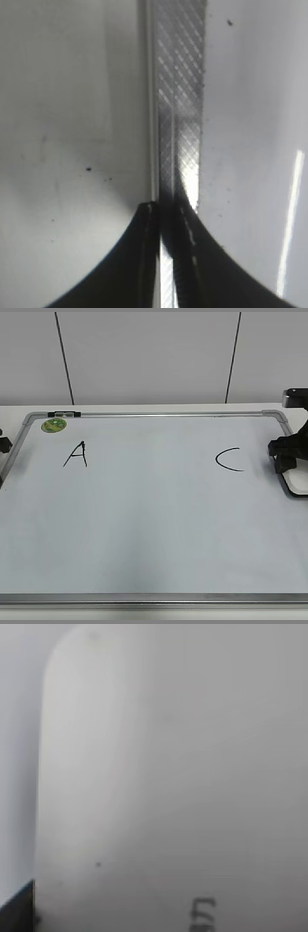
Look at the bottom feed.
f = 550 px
what is distance of the eraser at column 203, row 793 to the camera 10.5 cm
depth from camera for the point at column 129, row 803 10.6 cm
Check whether the distance from the camera to the point at column 295, row 843 is below 5 cm. Answer yes or no. No
Give me the depth of the point at column 274, row 786. 10.4 cm
Let me know the depth of the point at column 256, row 919. 10.0 cm
Give the depth of the point at column 21, row 893 relative to the camera. 10.9 cm
Give me the depth of the point at column 227, row 774. 10.5 cm
